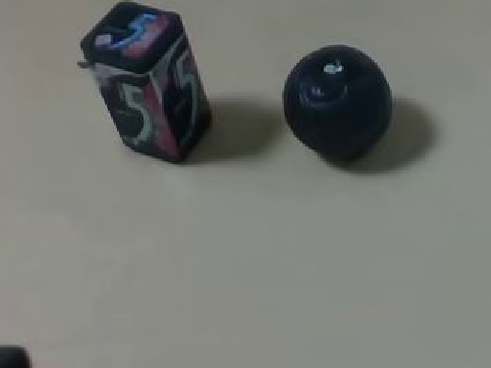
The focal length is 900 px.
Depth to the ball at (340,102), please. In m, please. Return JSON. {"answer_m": 0.466}
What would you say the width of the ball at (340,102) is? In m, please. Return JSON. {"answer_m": 0.060}
